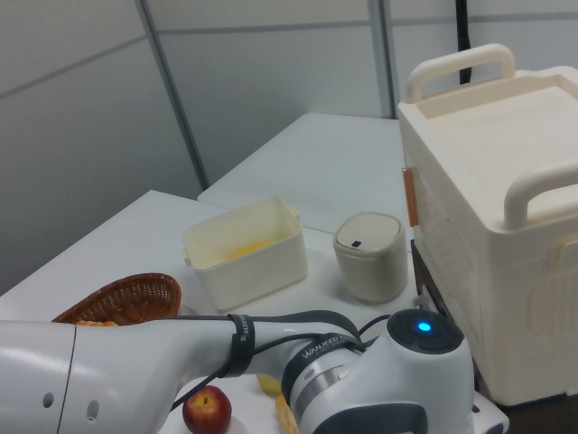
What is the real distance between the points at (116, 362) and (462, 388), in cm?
30.7
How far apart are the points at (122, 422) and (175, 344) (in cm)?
8.5
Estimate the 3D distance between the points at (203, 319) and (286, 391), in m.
0.11
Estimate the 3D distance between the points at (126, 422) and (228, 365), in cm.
16.2
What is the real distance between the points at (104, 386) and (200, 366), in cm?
14.3
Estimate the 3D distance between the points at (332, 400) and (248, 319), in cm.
12.8
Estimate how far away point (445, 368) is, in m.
0.49
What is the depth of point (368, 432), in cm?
48.0
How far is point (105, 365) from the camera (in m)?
0.41
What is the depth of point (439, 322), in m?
0.52
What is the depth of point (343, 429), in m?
0.48
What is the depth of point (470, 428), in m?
0.55
